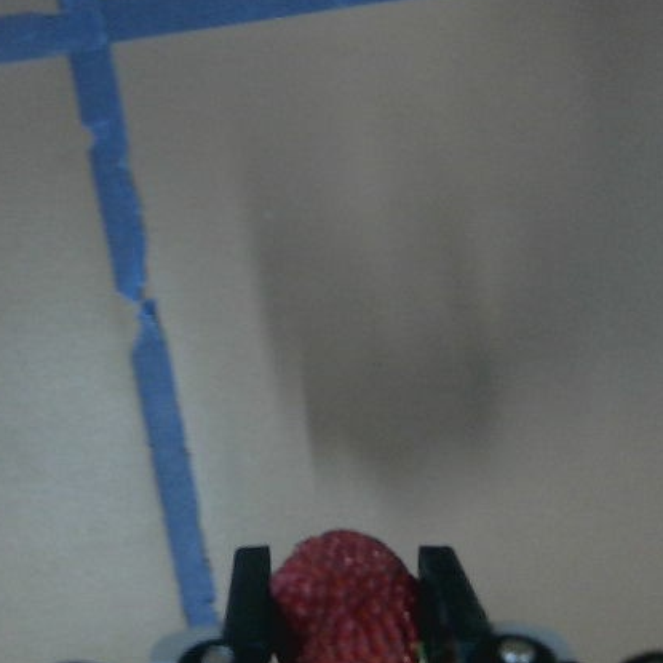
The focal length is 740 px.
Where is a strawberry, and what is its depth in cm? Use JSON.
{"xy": [344, 591], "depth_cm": 14.3}
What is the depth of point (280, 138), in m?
0.173
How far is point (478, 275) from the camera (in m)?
0.181
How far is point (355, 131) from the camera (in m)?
0.173
